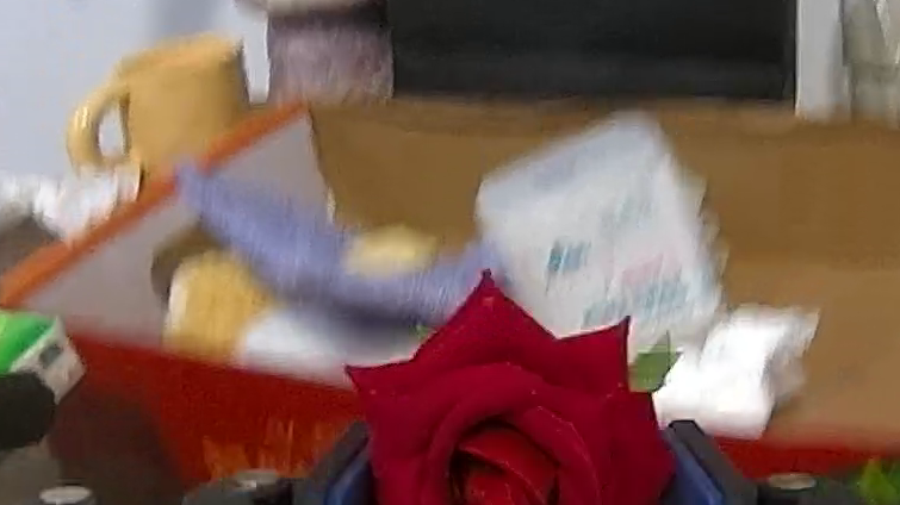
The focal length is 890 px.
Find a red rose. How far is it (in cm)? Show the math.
Pixel: (520, 461)
Edges: (377, 503), (652, 409)
Span in the image = √((652 − 377)² + (503 − 409)²) = 291 px
Real span ≈ 3.8 cm
Depth = focal length × real span / span in the image = 890 × 3.8 / 291 = 11.6 cm
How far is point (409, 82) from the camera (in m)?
0.579
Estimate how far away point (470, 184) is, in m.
0.448
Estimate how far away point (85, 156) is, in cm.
52.5
